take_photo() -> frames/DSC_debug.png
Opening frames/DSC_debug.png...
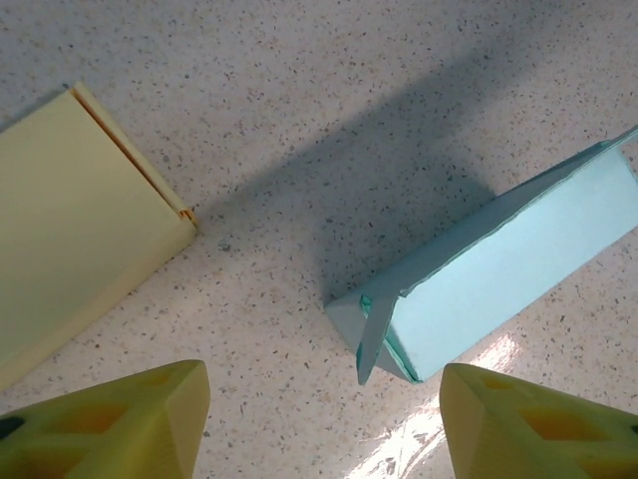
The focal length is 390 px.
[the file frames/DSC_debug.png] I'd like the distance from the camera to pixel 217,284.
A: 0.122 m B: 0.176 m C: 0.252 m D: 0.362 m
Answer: C
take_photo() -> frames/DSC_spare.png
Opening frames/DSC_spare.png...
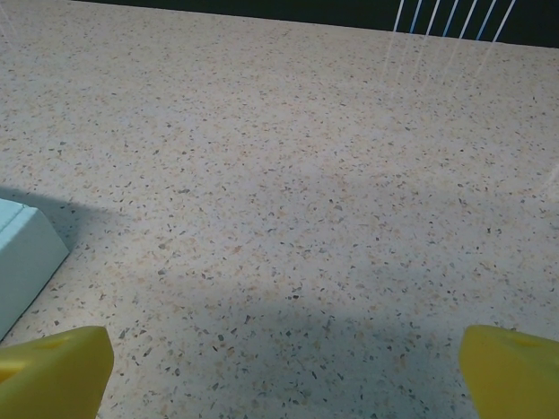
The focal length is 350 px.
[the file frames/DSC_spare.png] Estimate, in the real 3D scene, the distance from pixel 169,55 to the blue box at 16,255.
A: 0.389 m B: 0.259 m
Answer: B
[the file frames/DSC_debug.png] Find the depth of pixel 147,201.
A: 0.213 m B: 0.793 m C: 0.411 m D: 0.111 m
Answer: A
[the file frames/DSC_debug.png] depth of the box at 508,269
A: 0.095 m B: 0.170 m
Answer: B
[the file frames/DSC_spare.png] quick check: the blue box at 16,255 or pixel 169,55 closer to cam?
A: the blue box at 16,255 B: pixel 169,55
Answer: A
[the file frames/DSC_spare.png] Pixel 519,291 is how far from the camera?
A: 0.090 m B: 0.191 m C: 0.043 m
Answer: B
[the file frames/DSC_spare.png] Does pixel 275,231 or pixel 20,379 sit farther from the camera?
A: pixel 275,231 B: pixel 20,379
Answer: A
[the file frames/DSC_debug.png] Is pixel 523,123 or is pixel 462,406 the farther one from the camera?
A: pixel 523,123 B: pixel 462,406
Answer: A
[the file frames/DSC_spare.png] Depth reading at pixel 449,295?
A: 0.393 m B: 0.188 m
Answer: B
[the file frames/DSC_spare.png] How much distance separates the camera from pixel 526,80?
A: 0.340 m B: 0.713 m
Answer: A
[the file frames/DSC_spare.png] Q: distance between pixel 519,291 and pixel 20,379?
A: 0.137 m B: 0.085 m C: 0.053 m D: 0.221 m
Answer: D
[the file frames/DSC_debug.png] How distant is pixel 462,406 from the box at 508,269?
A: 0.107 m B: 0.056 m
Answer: A
